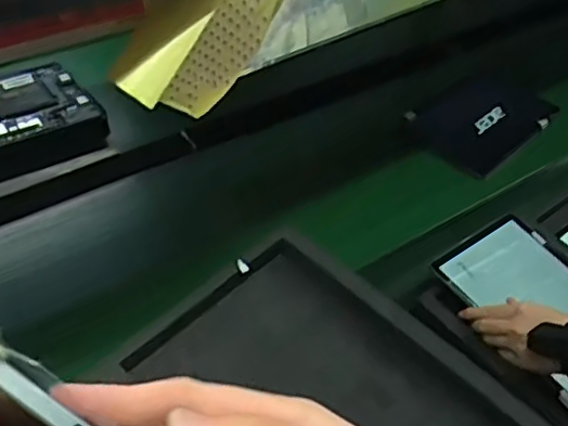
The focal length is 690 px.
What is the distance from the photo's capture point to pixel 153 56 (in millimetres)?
414

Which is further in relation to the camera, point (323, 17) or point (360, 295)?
point (323, 17)

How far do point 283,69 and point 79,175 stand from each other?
0.58m

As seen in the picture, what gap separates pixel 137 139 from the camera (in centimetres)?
109.6

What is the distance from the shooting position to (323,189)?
151.1cm

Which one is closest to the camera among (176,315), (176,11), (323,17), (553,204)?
(176,11)

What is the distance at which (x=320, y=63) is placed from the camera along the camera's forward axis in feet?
4.83

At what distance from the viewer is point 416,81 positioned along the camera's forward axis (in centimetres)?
140.0

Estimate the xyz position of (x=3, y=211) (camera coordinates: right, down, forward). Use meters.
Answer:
(-0.406, -0.001, 1.014)

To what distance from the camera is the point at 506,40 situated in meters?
1.21

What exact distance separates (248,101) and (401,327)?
40.04 inches

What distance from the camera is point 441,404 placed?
56.2 centimetres

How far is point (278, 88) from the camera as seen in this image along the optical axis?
1.51 metres

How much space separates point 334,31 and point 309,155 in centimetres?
44.3

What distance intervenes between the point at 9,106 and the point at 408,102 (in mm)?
766

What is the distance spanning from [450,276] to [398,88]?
2.313 feet

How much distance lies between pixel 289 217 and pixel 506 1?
653mm

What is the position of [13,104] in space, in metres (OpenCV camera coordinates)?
(-0.406, -0.162, 1.055)

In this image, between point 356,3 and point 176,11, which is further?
point 356,3

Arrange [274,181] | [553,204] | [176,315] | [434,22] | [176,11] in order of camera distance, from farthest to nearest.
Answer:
[274,181]
[434,22]
[553,204]
[176,315]
[176,11]

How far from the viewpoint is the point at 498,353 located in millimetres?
746

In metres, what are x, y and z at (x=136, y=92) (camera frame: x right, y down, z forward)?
(-0.088, -0.071, 0.415)

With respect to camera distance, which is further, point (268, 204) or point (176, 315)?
point (268, 204)
